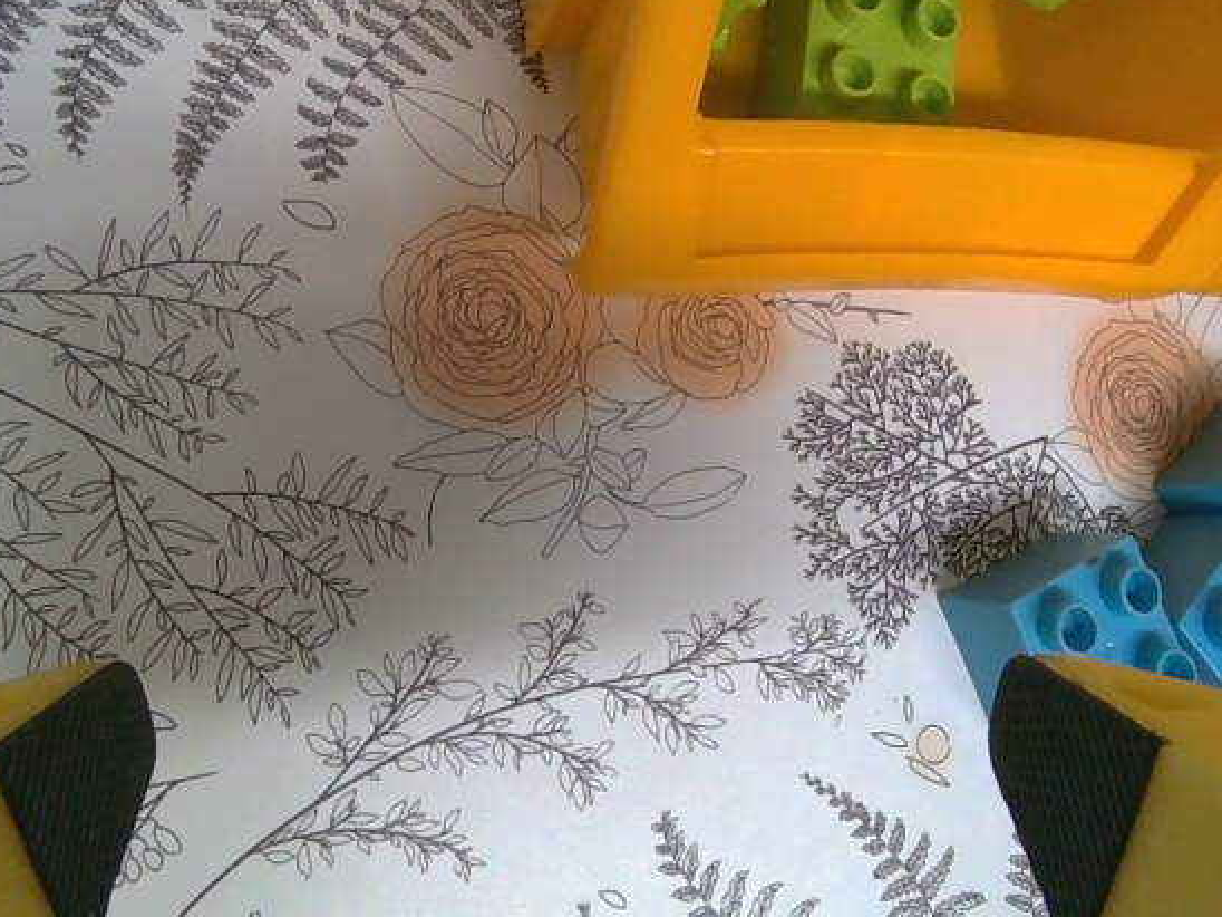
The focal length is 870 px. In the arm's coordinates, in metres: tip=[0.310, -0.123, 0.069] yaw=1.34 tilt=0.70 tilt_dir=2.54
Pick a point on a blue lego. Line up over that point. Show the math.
Blue lego: at (1075, 594)
Where the gripper would land: (473, 649)
Gap right in the picture ≈ 0.106 m
Gap up in the picture ≈ 0.005 m
Picture right, in the arm's axes = (cos(yaw), sin(yaw)) = (cos(1.34), sin(1.34)) = (0.229, 0.973)
Picture up, in the arm's axes = (-sin(yaw), cos(yaw)) = (-0.973, 0.229)
Move = gap right * picture right + gap up * picture up = 0.106 * (0.229, 0.973) + 0.005 * (-0.973, 0.229) = (0.019, 0.104) m
New position = tip + move = (0.310, -0.123) + (0.019, 0.104) = (0.329, -0.019) m
Length of the move = sqrt(0.019^2 + 0.104^2) = 0.106 m
Lined up before the move (within 0.02 m)? 0.106 >= 0.02, so no
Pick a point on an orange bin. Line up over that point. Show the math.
Orange bin: at (1091, 170)
Where the gripper would land: (473, 649)
Gap right in the picture ≈ 0.092 m
Gap up in the picture ≈ 0.074 m
Picture right, in the arm's axes = (cos(yaw), sin(yaw)) = (cos(1.34), sin(1.34)) = (0.229, 0.973)
Picture up, in the arm's axes = (-sin(yaw), cos(yaw)) = (-0.973, 0.229)
Move = gap right * picture right + gap up * picture up = 0.092 * (0.229, 0.973) + 0.074 * (-0.973, 0.229) = (-0.051, 0.106) m
New position = tip + move = (0.310, -0.123) + (-0.051, 0.106) = (0.259, -0.017) m
Length of the move = sqrt((-0.051)^2 + 0.106^2) = 0.118 m
Lined up before the move (within 0.02 m)? 0.118 >= 0.02, so no
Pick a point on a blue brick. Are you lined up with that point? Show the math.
Blue brick: at (1200, 558)
Where the gripper would land: (473, 649)
Gap right in the picture ≈ 0.143 m
Gap up in the picture ≈ 0.011 m
Picture right, in the arm's axes = (cos(yaw), sin(yaw)) = (cos(1.34), sin(1.34)) = (0.229, 0.973)
Picture up, in the arm's axes = (-sin(yaw), cos(yaw)) = (-0.973, 0.229)
Move = gap right * picture right + gap up * picture up = 0.143 * (0.229, 0.973) + 0.011 * (-0.973, 0.229) = (0.022, 0.142) m
New position = tip + move = (0.310, -0.123) + (0.022, 0.142) = (0.332, 0.019) m
Length of the move = sqrt(0.022^2 + 0.142^2) = 0.144 m
Lined up (within 0.02 m)? 0.144 >= 0.02, so no
